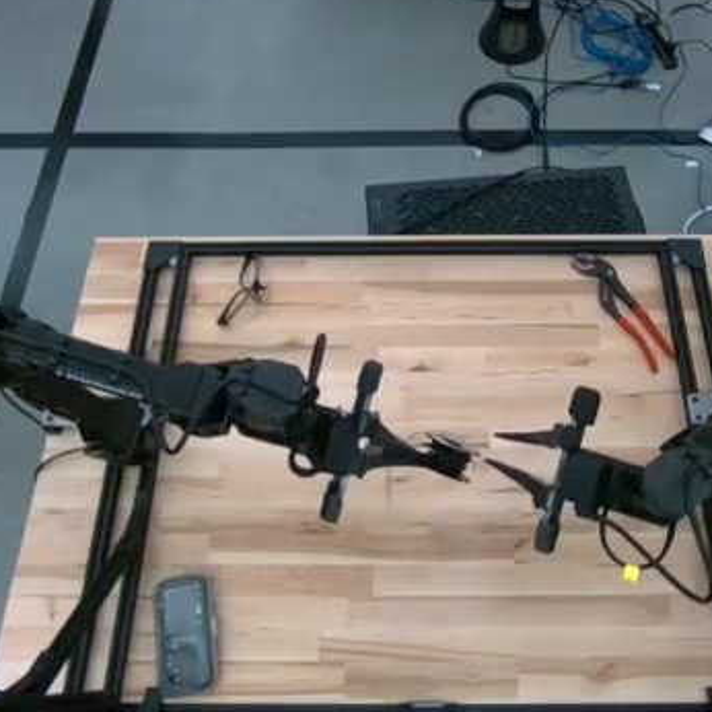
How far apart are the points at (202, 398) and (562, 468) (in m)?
0.40
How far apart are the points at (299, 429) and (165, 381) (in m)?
0.15
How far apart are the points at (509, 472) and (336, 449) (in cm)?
20.0
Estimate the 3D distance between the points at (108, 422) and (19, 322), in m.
0.26
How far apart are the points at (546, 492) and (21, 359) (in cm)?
55.8
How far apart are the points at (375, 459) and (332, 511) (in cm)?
7.2
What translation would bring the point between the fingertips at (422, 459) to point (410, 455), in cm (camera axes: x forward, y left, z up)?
-1.0, 1.4, 0.6
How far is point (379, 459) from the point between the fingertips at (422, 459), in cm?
5.1
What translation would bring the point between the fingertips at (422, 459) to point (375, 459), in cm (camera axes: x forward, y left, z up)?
-2.0, 5.3, 0.4
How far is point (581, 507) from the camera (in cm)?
64.6
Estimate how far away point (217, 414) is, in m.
0.68
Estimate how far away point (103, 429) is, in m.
0.88
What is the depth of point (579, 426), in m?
0.73
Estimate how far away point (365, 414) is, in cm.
72.9
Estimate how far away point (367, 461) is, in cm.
71.9
